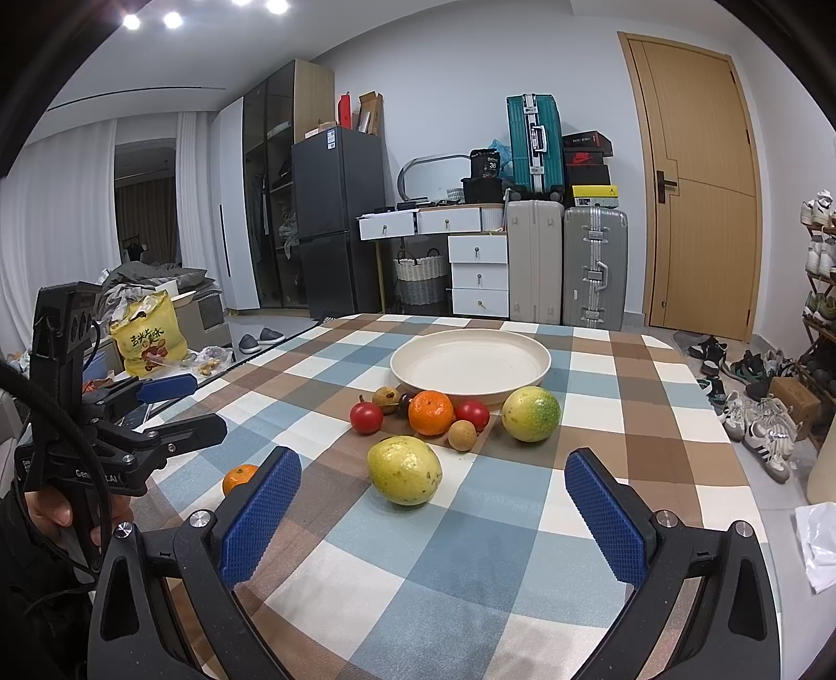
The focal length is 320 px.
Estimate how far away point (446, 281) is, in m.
2.21
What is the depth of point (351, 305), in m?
2.42
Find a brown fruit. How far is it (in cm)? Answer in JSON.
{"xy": [463, 435], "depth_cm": 28.7}
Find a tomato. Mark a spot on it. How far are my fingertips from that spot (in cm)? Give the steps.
Where the fingertips would meet: at (436, 450), depth ≈ 12.9 cm
Tomato: at (471, 409), depth ≈ 31.5 cm
Forward = object depth − fingertip depth = 31.5 − 12.9 = 18.6 cm
Right of the fingertips ≈ 3.7 cm
Down from the fingertips ≈ 1.1 cm
Distance = √(forward² + right² + down²) = √(18.6² + 3.7² + 1.1²) = 19.0 cm
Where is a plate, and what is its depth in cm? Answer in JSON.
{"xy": [483, 364], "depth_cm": 46.7}
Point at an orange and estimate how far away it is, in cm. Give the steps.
Location: (431, 409)
Edges: (408, 413), (454, 413)
Size in the image = 454 − 408 = 46 px
Real size ≈ 4.5 cm
Distance = focal length × real size / size in the image = 320 × 4.5 / 46 = 31.3 cm
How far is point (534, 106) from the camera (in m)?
1.36
